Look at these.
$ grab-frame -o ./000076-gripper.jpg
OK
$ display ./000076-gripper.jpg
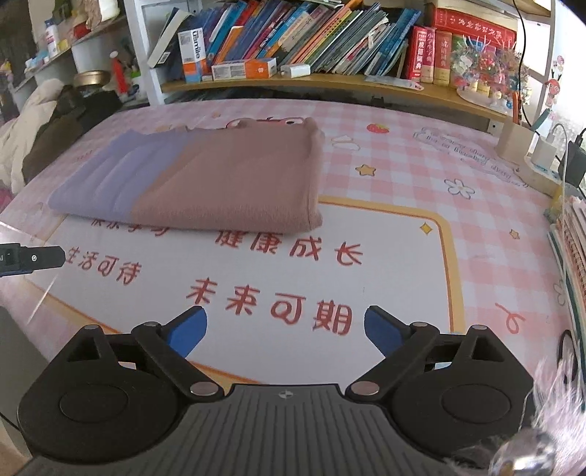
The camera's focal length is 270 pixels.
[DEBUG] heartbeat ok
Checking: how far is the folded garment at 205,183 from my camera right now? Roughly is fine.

It's roughly 28 centimeters from the lens.

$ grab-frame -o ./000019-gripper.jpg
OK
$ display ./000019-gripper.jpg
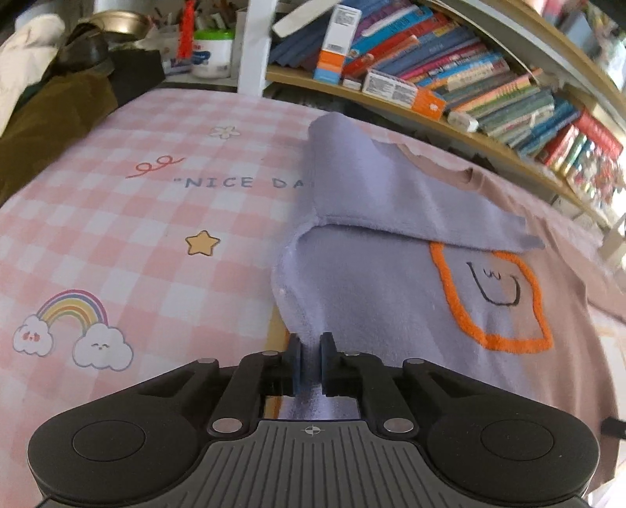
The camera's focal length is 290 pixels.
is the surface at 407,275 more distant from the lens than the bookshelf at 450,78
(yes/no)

no

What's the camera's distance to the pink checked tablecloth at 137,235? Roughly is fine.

Looks like 19 centimeters.

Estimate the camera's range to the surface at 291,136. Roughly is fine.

34 centimeters.

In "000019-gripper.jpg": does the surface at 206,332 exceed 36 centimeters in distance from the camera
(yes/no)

no

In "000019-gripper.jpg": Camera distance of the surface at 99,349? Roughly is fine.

14 centimeters.

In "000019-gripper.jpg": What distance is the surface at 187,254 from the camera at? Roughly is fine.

The camera is 19 centimeters from the surface at 187,254.

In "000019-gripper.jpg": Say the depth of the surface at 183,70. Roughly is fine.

Maybe 44 centimeters.

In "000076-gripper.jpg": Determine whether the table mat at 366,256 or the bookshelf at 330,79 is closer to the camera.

Should be the table mat.

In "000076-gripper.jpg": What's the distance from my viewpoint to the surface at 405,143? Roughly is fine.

37 centimeters from the camera.

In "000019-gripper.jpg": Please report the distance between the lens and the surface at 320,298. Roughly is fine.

Looks like 18 centimeters.

